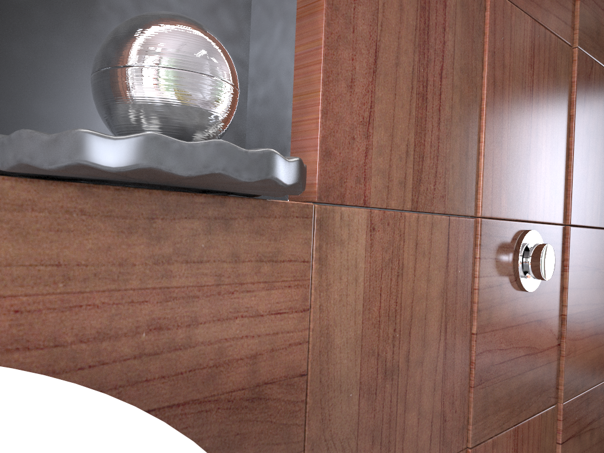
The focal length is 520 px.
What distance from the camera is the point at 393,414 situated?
597mm

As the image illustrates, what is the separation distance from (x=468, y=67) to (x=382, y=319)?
36 centimetres

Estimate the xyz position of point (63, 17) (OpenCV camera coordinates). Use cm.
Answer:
(-20, -18, 45)

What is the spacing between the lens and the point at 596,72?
1.00 metres

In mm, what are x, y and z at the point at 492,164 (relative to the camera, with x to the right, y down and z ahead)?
(268, -88, 736)

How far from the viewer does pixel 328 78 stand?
1.67ft

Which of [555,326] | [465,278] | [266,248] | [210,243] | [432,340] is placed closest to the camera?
[210,243]

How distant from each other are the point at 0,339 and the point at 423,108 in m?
0.49

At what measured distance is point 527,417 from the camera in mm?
844

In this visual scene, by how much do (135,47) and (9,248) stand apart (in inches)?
5.8

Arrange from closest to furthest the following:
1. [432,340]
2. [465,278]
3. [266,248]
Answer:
[266,248] < [432,340] < [465,278]

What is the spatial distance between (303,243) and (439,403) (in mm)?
324

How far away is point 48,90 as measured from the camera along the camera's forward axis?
0.44 metres

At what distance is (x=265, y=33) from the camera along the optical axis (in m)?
0.57

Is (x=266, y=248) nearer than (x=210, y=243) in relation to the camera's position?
No

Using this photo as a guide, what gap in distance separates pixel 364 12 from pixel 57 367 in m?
0.44

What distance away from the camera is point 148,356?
38 cm

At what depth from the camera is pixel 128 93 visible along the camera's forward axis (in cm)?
33

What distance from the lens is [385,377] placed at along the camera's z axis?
23.0 inches

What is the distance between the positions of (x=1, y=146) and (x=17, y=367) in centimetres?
14

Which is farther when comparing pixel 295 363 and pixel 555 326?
pixel 555 326

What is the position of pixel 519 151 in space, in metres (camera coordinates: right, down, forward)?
(0.33, -0.11, 0.79)
